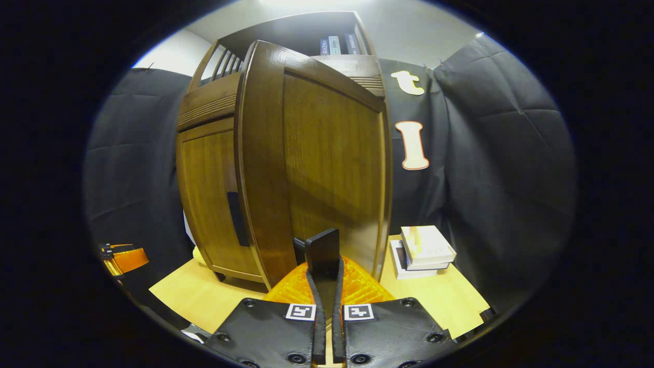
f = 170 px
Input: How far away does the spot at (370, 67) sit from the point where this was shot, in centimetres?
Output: 27.6 cm
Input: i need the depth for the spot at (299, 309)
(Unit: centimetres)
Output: 6.2 cm
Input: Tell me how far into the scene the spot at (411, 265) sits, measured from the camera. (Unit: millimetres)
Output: 454 mm
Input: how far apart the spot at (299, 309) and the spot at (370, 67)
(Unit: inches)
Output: 17.3 in
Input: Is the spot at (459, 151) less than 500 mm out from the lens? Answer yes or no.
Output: no
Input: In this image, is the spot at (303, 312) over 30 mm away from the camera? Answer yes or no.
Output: yes
